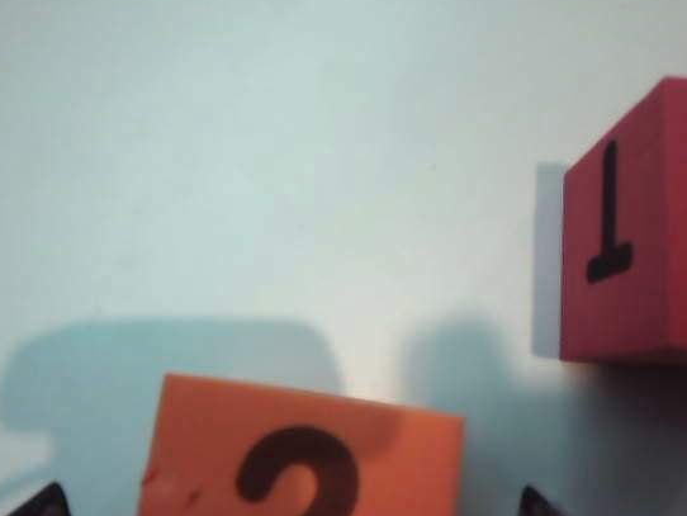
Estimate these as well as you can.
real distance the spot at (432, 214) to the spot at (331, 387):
5.3 cm.
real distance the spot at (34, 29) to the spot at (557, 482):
18.5 cm.
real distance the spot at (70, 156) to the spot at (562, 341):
13.9 cm.
